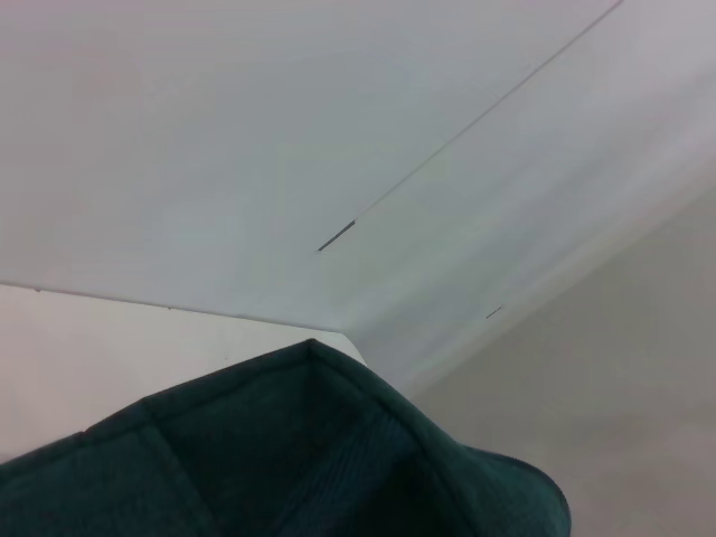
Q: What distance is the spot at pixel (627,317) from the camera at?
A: Close to 1573 millimeters.
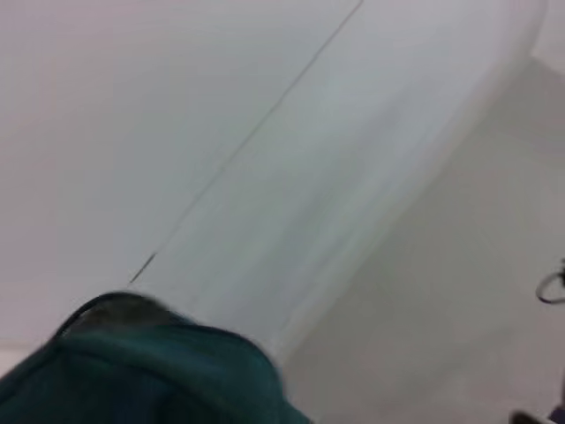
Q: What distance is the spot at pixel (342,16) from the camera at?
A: Close to 652 millimeters.
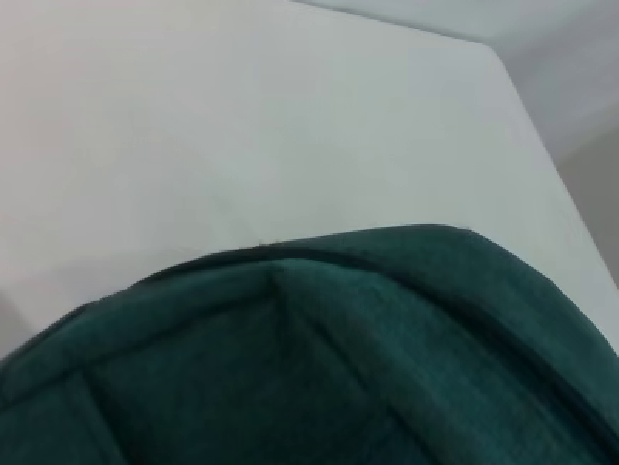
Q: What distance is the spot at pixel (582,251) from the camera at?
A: Close to 831 millimeters.
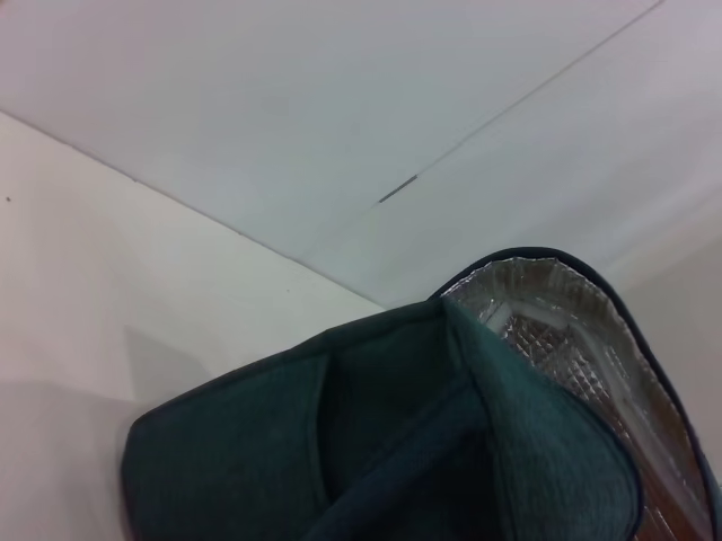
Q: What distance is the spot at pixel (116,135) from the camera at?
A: Close to 419 millimeters.
